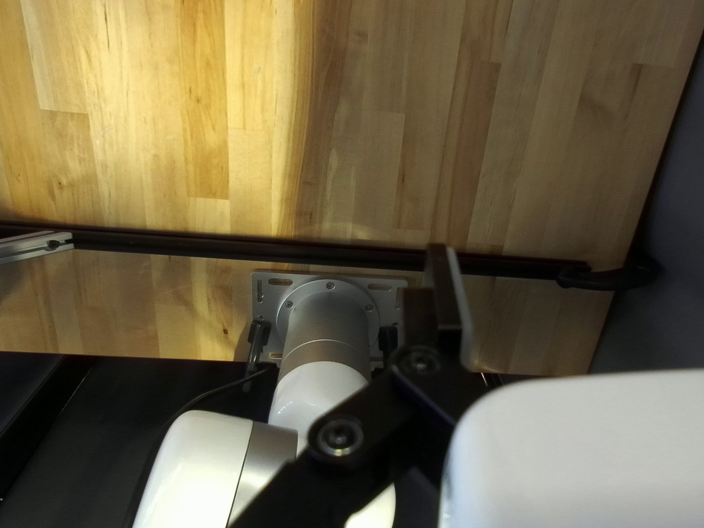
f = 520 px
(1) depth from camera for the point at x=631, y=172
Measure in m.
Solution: Looks like 0.578 metres.
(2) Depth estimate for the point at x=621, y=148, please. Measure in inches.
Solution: The depth is 22.3 inches.
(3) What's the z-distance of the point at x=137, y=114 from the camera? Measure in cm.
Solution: I'd estimate 54.4 centimetres.
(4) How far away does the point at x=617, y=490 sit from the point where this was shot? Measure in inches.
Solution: Estimated at 2.4 inches.
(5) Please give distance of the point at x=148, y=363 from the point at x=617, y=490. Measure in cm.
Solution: Straight line: 110.6 centimetres.
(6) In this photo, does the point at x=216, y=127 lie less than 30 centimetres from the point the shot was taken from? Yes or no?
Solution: No
